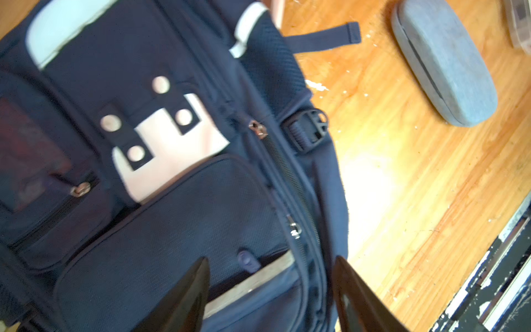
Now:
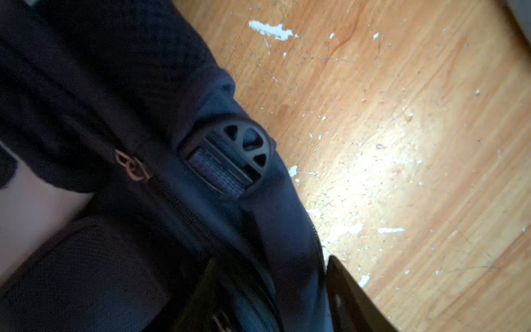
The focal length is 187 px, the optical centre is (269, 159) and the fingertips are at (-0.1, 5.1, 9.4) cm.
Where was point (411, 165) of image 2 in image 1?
[385, 162]
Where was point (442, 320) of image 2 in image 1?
[409, 269]
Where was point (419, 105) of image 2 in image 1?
[388, 130]
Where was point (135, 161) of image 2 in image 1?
[261, 126]
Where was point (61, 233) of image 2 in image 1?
[211, 160]
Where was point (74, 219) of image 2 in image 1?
[216, 155]
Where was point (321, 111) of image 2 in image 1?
[338, 128]
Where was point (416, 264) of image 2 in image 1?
[391, 226]
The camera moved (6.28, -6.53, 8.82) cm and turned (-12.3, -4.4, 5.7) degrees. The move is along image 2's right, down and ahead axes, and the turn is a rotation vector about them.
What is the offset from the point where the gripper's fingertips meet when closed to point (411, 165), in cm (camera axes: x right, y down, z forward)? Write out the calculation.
Match in image 1: (385, 162)
Lens distortion: small
Without the rotation = (385, 162) rotated by (12.3, 4.4, -5.7) degrees = (407, 107)
Disparity in y = 107 - 165 = -58 px
Pixels from centre = 107 - 159 = -52 px
Depth = (focal length * move down - pixels from centre * move ahead) / disparity = (187 * (-6.53) - (-52) * 8.82) / (-58) = (-1221.11 - (-458.64)) / (-58) = -762.47 / (-58) = 13.1 cm
Right of the camera = (x - centre x) * depth / focal length = (411 - 269) * 13.1 / 187 = 9.9 cm
Down from the camera = (y - centre y) * depth / focal length = (165 - 159) * 13.1 / 187 = 0.4 cm
Offset = (right, down, depth) - fingertips = (9.9, 0.4, 13.1) - (-0.1, 5.1, 9.4) = (10.0, -4.7, 3.7) cm
Between the fingers? no
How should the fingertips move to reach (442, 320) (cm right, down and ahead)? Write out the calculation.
Match in image 1: (409, 269)
Lens distortion: small
Without the rotation = (409, 269) rotated by (12.3, 4.4, -5.7) degrees = (427, 211)
Disparity in y = 211 - 320 = -109 px
Pixels from centre = 211 - 159 = 52 px
Depth = (focal length * move down - pixels from centre * move ahead) / disparity = (187 * (-6.53) - 52 * 8.82) / (-109) = (-1221.11 - 458.64) / (-109) = -1679.75 / (-109) = 15.4 cm
Right of the camera ≈ 14.3 cm
Down from the camera ≈ 12.5 cm
Offset = (right, down, depth) - fingertips = (14.3, 12.5, 15.4) - (-0.1, 5.1, 9.4) = (14.4, 7.4, 6.0) cm
Between the fingers? no
